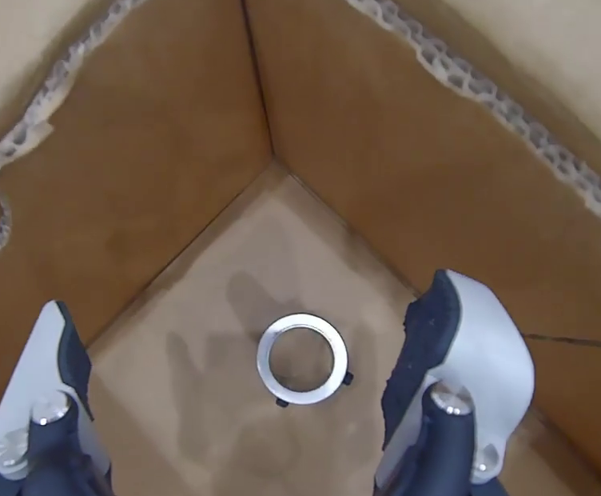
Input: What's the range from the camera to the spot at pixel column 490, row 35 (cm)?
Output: 7.0cm
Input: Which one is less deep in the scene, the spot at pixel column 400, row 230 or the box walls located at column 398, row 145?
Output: the box walls located at column 398, row 145
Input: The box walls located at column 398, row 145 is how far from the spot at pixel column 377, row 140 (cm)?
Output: 0.9cm
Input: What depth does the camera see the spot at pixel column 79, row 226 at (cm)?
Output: 13.1cm
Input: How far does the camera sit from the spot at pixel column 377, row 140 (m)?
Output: 0.122m
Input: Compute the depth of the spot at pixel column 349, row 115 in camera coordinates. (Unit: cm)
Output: 12.3cm
